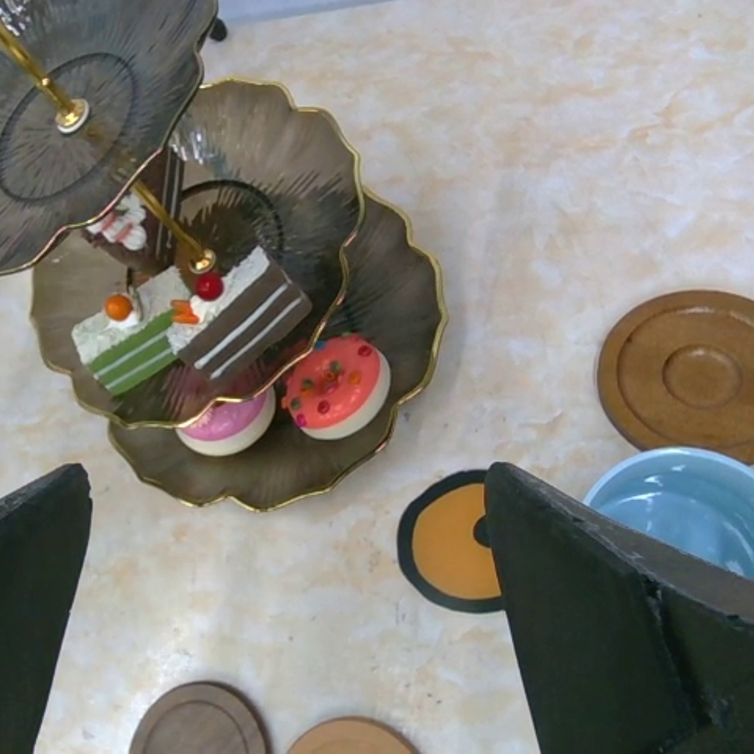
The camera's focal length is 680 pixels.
Query: Answer true or false: in the wrist camera view, the gripper is to the right of the light blue mug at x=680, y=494.
Result: false
Query: To approach the light blue mug, should a gripper at the image's centre head left or right in the picture?
Result: right
